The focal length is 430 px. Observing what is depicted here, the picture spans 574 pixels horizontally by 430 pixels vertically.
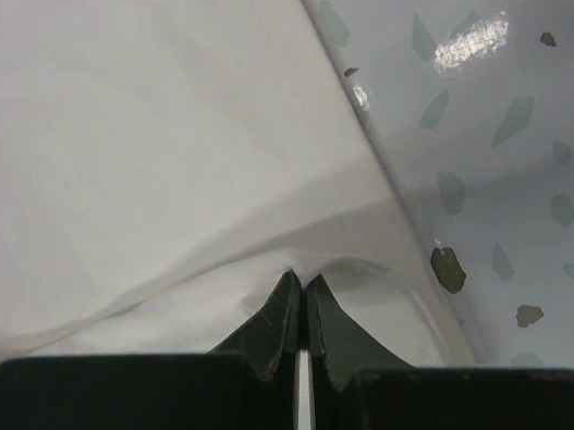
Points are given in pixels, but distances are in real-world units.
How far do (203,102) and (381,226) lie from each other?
0.099 m

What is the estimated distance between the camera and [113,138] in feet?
0.781

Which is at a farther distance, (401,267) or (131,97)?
(131,97)

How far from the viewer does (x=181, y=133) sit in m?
0.213

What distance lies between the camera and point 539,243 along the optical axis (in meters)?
0.148

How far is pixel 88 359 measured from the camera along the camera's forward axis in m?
0.035

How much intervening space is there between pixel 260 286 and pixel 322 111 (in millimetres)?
101

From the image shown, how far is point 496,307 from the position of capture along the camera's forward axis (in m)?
0.164

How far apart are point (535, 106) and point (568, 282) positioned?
0.211ft

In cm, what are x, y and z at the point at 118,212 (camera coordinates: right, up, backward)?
(-10.0, 0.1, -25.8)

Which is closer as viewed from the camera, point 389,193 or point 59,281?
point 389,193

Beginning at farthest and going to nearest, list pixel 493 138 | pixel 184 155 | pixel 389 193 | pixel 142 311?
pixel 142 311 → pixel 184 155 → pixel 389 193 → pixel 493 138

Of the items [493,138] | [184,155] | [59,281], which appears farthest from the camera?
[59,281]

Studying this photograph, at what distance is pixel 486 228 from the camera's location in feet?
0.512

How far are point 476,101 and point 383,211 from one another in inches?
2.14

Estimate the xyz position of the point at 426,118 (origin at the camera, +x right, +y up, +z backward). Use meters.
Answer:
(0.051, 0.035, -0.154)

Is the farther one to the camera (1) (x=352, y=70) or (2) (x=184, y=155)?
(2) (x=184, y=155)

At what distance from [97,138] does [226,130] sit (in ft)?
0.295

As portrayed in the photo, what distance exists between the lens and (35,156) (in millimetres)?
279

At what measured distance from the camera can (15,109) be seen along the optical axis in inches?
10.70

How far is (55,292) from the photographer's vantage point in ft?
1.079

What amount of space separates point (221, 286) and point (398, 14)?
0.538 feet

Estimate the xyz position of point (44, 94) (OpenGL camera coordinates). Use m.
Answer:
(-0.139, 0.069, -0.254)
